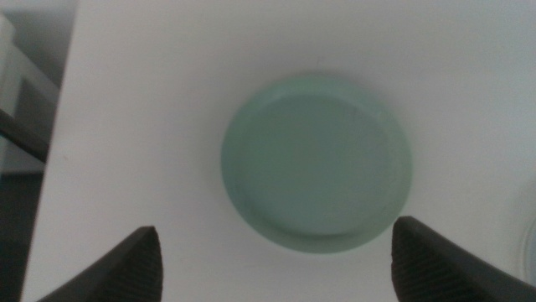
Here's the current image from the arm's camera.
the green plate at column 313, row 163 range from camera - 0.379 m.
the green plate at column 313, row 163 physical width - 0.182 m.
